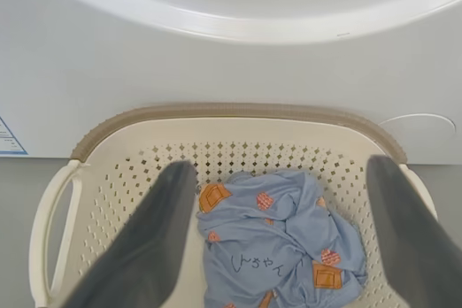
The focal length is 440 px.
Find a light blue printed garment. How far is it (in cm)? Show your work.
Position in the image: (282, 257)
Opposite edges: (204, 267), (350, 225)
Apparent size = sqrt((350 - 204)**2 + (267 - 225)**2) = 152 px
Real size ~ 15.0 cm
Depth = focal length * real size / apparent size = 440 * 15.0 / 152 = 43.4 cm
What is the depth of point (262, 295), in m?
0.397
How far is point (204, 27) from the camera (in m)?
0.331
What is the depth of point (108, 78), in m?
0.359
